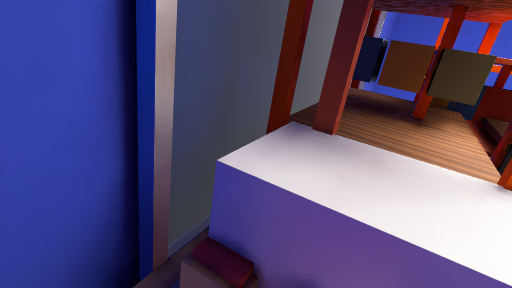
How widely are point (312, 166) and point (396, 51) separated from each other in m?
0.813

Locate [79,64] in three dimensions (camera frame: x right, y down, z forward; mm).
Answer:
(-290, -131, 456)

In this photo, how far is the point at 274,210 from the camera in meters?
0.498

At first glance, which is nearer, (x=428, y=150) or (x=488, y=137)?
(x=428, y=150)

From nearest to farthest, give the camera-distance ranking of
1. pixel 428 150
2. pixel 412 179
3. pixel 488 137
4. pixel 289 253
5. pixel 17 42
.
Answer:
pixel 17 42
pixel 289 253
pixel 412 179
pixel 428 150
pixel 488 137

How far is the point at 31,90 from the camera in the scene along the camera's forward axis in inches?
16.15

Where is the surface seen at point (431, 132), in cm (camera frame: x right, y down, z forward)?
(69.3, -4.5, 109.7)

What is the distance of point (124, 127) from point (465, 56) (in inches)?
45.50

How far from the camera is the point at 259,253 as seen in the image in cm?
54.5

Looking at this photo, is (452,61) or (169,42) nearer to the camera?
(169,42)

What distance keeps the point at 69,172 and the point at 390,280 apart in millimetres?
568

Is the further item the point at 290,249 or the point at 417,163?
the point at 417,163

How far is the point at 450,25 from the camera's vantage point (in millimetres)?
1158

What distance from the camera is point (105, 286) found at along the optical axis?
26.33 inches

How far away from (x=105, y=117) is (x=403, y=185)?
1.960 ft

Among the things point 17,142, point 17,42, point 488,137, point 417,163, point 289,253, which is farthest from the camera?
point 488,137

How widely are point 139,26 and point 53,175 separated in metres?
0.299

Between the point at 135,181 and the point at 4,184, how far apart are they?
24.8 centimetres

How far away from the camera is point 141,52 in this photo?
1.673ft

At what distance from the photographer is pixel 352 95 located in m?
1.596

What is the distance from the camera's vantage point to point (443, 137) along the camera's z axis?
105.6 cm

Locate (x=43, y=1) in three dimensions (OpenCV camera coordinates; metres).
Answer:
(-0.297, -0.199, 0.389)

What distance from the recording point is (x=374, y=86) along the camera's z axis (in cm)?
415.0
